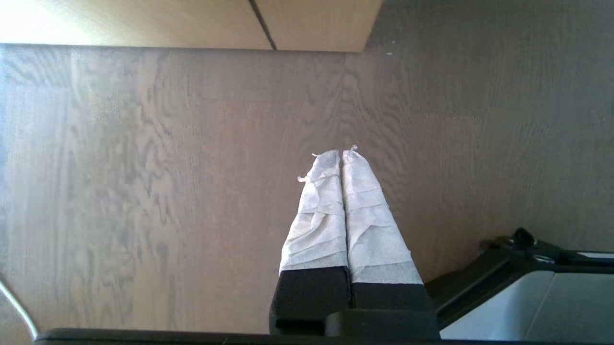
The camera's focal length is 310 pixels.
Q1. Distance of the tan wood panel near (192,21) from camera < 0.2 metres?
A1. No

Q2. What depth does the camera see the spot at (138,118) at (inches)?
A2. 23.4 inches

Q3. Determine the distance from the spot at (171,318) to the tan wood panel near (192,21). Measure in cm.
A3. 55.5 centimetres

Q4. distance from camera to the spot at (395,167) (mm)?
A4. 581 millimetres

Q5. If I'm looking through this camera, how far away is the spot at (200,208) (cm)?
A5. 60.4 centimetres

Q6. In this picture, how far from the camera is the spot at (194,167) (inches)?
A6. 23.5 inches

